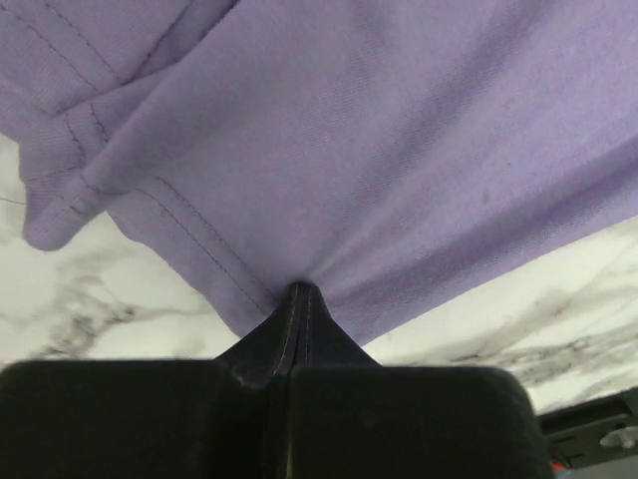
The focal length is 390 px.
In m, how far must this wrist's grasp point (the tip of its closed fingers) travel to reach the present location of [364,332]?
0.03

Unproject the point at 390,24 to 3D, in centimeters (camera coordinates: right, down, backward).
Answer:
(1.6, -5.2, -9.1)

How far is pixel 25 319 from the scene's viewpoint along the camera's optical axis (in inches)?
5.99

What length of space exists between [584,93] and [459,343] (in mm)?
120

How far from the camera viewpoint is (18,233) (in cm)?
12.4

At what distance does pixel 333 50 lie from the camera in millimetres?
95

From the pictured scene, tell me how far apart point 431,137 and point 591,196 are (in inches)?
2.43

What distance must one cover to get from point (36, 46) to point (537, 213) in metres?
0.15

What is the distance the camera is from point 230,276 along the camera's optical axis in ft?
0.46

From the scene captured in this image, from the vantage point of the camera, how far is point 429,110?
0.352 feet

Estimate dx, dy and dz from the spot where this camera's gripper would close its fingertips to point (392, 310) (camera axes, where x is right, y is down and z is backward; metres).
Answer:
(0.034, 0.007, -0.004)

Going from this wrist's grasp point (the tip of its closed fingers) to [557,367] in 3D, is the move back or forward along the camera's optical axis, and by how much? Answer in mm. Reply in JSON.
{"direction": "forward", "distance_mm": 61}

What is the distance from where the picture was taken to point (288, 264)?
0.454 ft

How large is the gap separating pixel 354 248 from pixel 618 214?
0.09 metres

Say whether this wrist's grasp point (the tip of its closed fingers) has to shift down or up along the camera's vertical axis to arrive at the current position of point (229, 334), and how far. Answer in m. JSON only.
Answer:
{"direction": "down", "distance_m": 0.020}

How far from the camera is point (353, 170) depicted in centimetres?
11.8

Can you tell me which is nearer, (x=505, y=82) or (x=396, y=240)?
(x=505, y=82)

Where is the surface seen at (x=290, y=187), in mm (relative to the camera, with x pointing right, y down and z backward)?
(-10, -18, -121)

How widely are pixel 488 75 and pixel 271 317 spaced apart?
8.7 cm

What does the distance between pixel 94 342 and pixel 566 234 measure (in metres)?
0.19

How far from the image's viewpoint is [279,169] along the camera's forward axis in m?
0.12

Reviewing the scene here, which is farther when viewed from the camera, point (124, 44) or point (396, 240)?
point (396, 240)

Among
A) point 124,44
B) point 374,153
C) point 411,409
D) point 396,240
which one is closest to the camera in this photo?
point 411,409

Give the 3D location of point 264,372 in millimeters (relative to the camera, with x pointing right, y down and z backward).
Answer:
(-10, 23, -71)

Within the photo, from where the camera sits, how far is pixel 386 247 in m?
0.14

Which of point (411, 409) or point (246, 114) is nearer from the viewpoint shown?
point (411, 409)

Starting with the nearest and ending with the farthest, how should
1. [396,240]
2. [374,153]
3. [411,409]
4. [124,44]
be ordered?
[411,409], [124,44], [374,153], [396,240]
